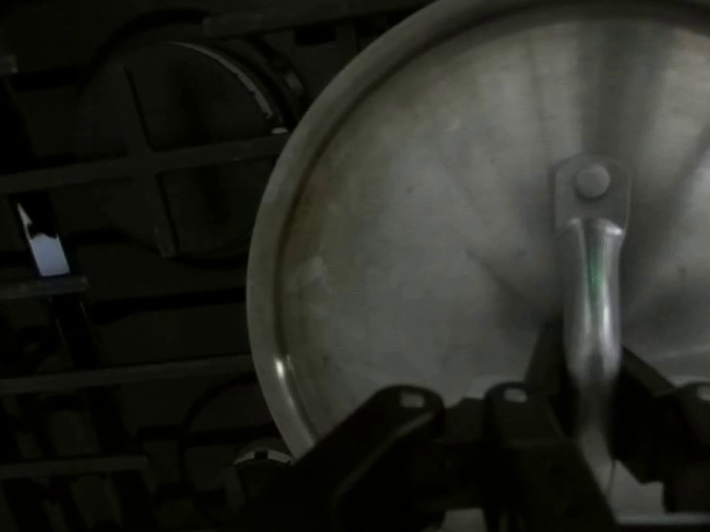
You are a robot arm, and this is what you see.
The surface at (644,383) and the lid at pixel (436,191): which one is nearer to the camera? the surface at (644,383)
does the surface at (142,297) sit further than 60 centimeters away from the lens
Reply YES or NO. NO
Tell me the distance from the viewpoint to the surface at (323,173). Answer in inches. 7.7 inches
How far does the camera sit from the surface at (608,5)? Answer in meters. 0.168 meters
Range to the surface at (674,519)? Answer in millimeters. 90 millimeters
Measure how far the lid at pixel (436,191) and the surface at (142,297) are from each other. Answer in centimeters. 23.0 centimeters
